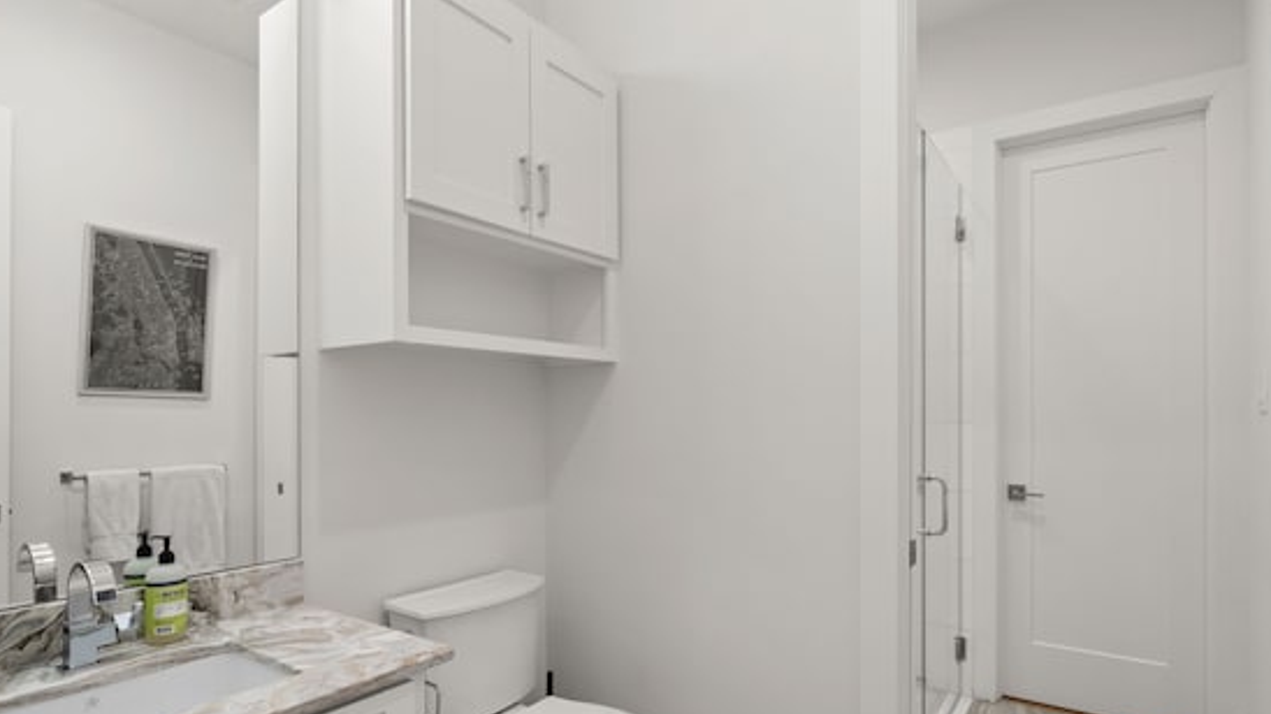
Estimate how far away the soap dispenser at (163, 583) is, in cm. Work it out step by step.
Opposite edges: (167, 536), (167, 643)
True size ~ 19.4 cm
Size in pixels = 643 - 536 = 107 px
Focal length ~ 710 px
Depth = focal length * true size / size in pixels = 710 * 19.4 / 107 = 128.7 cm
